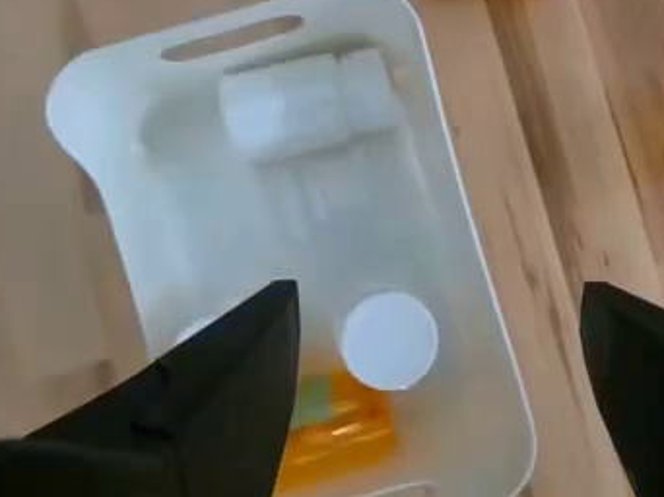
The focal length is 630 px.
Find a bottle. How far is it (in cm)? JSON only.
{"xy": [342, 435], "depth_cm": 26.8}
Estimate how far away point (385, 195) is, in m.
0.31
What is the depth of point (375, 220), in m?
0.30
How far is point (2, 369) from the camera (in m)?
0.30
